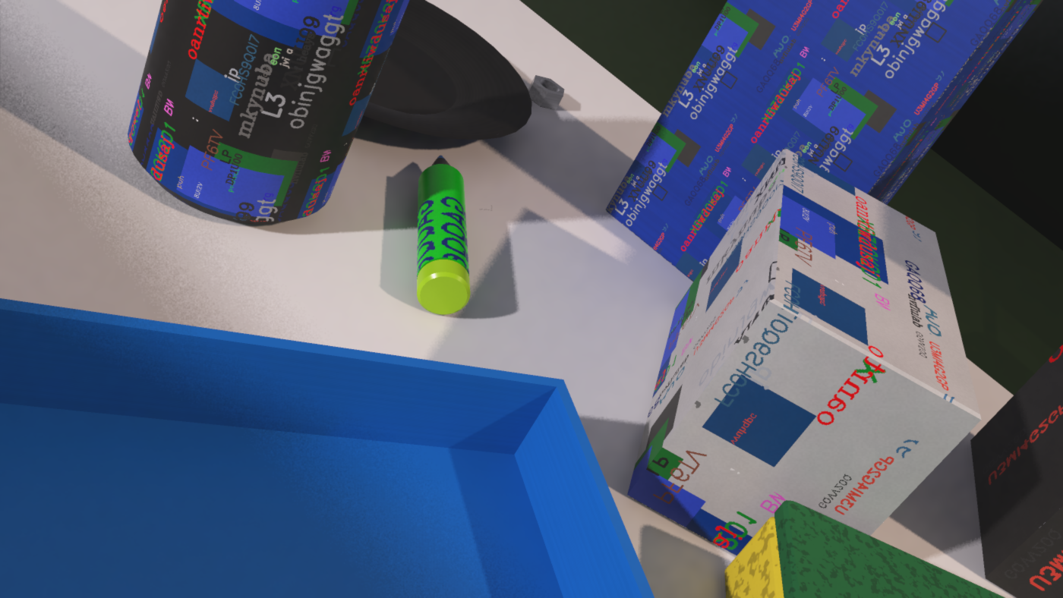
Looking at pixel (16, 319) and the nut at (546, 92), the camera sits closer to pixel (16, 319).
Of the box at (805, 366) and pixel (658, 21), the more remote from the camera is pixel (658, 21).
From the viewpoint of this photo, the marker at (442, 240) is thirty-three centimetres away.
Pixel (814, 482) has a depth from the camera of twenty-eight centimetres.
